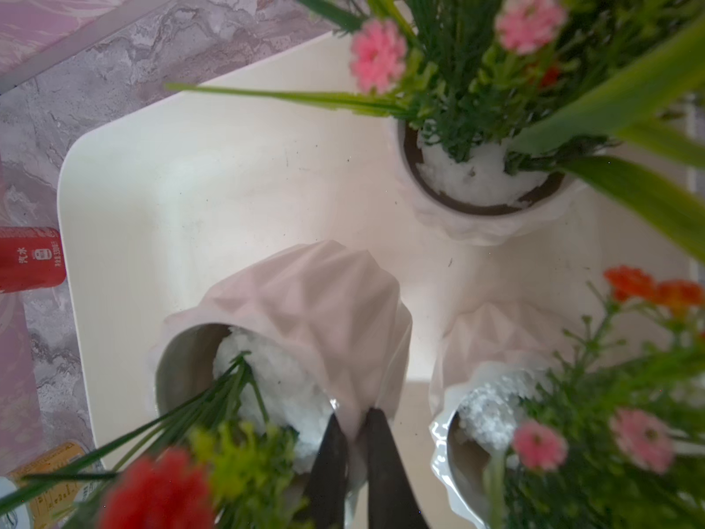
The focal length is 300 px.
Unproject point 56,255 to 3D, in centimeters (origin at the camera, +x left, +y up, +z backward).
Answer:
(32.9, 0.9, -32.9)

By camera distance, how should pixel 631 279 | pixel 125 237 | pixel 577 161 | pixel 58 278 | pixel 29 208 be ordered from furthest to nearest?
pixel 29 208 > pixel 58 278 > pixel 125 237 > pixel 577 161 > pixel 631 279

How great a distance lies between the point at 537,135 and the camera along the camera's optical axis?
0.243ft

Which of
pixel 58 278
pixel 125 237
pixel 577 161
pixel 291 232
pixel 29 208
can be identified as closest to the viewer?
pixel 577 161

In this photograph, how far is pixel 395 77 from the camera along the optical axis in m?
0.052

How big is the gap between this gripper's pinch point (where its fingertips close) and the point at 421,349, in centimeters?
13.0

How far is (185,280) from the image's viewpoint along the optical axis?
287 mm

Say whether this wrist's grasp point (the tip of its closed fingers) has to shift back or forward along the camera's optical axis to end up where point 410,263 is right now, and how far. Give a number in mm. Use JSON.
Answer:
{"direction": "forward", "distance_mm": 116}

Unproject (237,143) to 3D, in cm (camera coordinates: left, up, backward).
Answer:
(9.7, 9.5, -24.7)

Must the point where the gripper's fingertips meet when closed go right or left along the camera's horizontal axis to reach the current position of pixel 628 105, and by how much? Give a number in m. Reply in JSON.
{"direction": "right", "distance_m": 0.043}

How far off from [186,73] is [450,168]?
0.267 m

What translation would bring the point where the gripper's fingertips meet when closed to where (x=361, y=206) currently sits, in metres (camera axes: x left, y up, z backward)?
(-0.006, 0.089, -0.124)

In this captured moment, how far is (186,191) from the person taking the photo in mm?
276

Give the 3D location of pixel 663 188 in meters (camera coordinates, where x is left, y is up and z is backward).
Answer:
(-0.068, 0.016, -0.065)

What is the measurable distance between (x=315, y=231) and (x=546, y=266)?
0.160m

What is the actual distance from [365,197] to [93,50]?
1.102 ft

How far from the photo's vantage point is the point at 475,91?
0.248 ft

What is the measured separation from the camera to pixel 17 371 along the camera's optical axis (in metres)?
0.427

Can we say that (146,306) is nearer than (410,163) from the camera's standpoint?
No

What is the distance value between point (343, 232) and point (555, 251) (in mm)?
139

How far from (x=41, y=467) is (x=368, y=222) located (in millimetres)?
456

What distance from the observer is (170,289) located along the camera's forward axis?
29.4cm

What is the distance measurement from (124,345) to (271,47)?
263 mm

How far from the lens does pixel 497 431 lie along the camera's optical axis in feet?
0.486

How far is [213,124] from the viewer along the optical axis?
217 millimetres

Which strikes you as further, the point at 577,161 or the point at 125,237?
the point at 125,237

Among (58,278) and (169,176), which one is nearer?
(169,176)
